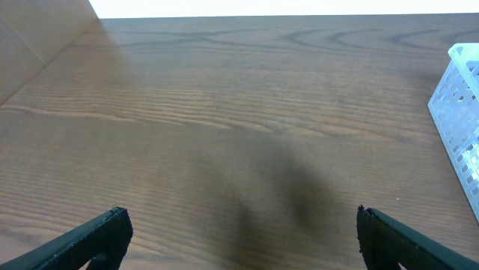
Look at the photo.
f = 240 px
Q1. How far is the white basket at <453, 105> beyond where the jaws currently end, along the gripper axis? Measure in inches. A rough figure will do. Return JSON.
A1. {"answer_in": 8}

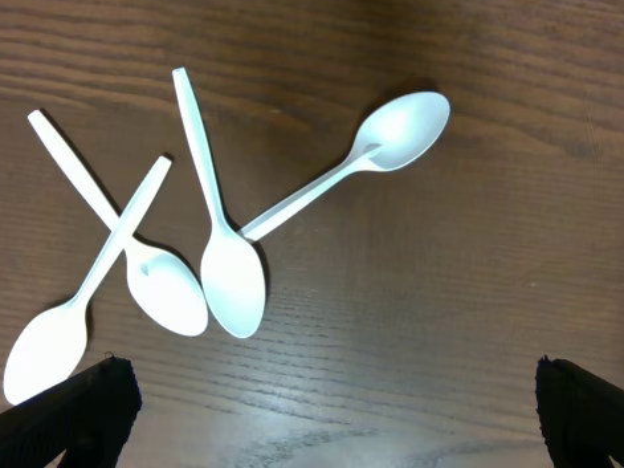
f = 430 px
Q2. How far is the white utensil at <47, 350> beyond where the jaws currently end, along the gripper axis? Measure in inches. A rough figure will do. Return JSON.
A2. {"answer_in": 5}

